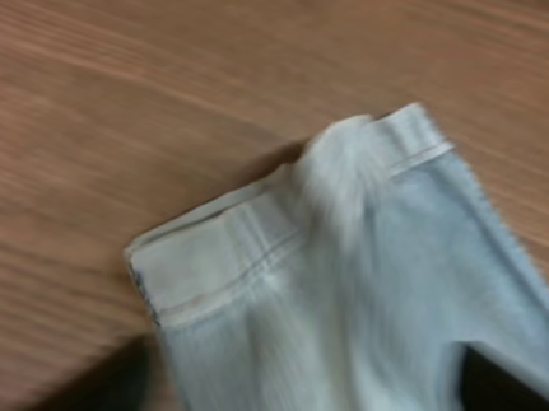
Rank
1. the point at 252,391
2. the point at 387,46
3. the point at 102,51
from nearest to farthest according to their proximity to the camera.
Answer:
the point at 252,391 < the point at 102,51 < the point at 387,46

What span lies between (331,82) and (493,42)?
0.118 metres

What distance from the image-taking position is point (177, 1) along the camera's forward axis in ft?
0.802

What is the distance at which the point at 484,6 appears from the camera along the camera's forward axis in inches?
10.59

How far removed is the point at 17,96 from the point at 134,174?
0.072 m

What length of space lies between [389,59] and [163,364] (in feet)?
0.716

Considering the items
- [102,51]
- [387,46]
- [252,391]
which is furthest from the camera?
[387,46]

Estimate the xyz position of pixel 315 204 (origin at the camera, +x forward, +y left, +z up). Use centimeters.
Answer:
(23.0, -2.3, 0.1)

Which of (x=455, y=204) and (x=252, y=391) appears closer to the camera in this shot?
(x=252, y=391)

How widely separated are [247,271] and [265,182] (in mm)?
50

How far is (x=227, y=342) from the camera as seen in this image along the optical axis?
0.215 metres

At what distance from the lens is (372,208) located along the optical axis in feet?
0.776

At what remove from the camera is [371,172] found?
0.787 feet

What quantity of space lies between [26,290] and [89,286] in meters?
0.029

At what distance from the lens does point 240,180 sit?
0.232 m

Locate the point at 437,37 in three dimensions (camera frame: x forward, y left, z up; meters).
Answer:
(0.261, -0.106, 0.109)

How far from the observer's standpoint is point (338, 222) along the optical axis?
9.05 inches

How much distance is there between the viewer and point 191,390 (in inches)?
8.31

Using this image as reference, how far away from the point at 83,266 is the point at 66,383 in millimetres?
57

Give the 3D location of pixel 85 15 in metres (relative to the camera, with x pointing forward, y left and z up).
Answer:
(0.237, 0.103, 0.105)

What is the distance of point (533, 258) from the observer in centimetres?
24.5

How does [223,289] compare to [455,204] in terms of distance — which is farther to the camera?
[455,204]

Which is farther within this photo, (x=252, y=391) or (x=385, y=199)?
(x=385, y=199)
